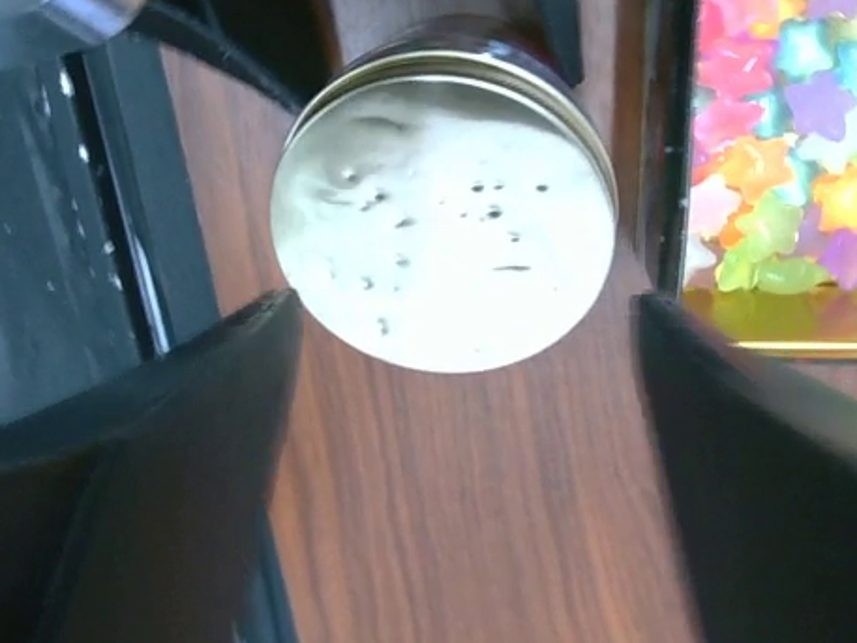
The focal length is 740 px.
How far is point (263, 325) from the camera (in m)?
0.125
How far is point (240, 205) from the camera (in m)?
0.255
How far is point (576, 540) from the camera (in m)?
0.295
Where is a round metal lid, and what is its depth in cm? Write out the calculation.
Pixel: (443, 218)
Opposite edges: (272, 224), (614, 224)
Size in the image = 614 − 272 = 342 px
Real size ≈ 8.1 cm
Depth = focal length × real size / size in the image = 740 × 8.1 / 342 = 17.5 cm
